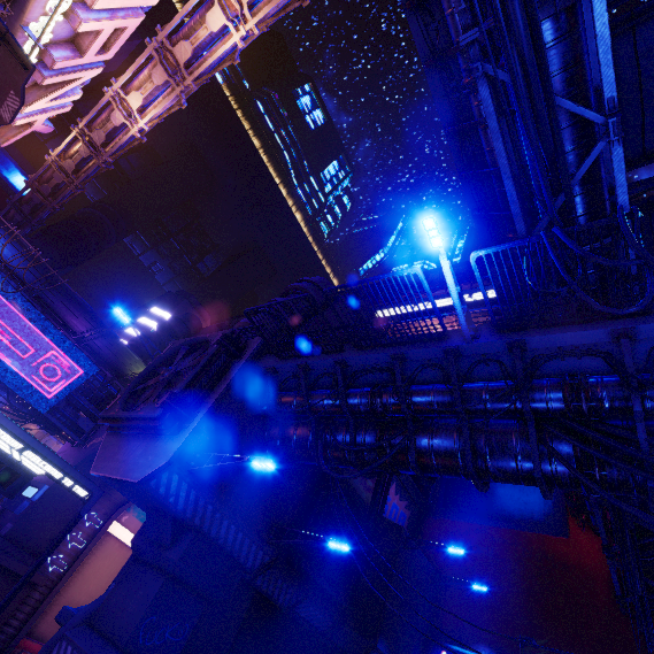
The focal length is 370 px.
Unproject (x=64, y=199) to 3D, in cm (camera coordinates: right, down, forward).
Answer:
(-2243, -1092, 3167)

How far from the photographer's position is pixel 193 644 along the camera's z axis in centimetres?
1290

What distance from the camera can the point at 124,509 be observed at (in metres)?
27.5

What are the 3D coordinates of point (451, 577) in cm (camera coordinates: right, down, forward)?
(745, 1500, 2216)

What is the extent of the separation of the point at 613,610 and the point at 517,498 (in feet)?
23.6

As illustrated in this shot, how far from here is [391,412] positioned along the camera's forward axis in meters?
10.6

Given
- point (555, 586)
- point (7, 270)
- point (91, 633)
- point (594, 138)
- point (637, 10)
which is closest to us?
point (594, 138)

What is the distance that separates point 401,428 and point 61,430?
90.0ft

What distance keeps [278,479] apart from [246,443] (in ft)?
7.14

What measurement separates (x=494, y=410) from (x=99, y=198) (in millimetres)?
89760

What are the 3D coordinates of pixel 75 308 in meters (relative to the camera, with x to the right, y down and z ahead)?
(-16.54, -1.20, 24.43)

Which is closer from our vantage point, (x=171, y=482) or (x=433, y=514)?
(x=171, y=482)

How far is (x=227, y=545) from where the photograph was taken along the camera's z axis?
12.5 meters

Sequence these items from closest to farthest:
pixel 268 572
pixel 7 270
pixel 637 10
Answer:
pixel 637 10 < pixel 268 572 < pixel 7 270

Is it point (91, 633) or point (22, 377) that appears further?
point (22, 377)

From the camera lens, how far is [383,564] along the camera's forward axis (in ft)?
63.9

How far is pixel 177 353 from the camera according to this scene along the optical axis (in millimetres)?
15466

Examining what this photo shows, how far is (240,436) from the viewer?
1285 cm

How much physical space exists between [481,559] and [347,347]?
20496 mm

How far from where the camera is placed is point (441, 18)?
10.2 metres

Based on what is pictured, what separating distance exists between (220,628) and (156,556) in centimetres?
443

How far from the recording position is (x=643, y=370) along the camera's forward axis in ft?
23.0

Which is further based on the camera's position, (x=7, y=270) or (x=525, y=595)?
(x=7, y=270)
